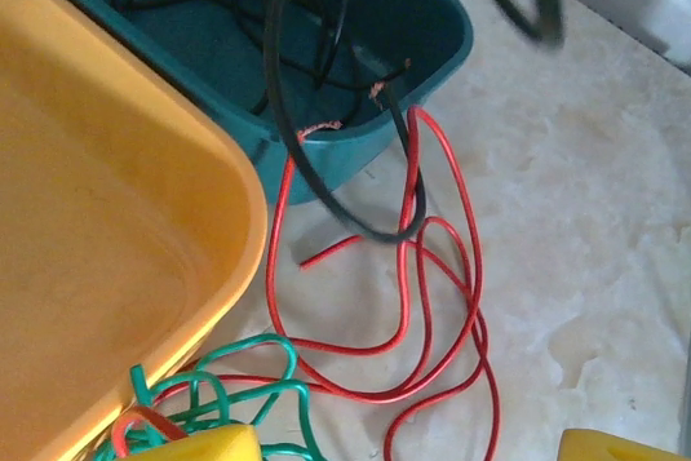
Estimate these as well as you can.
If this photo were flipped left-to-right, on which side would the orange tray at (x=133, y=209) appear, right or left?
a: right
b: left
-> a: right
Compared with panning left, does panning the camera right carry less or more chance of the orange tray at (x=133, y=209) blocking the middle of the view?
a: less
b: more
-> a: less
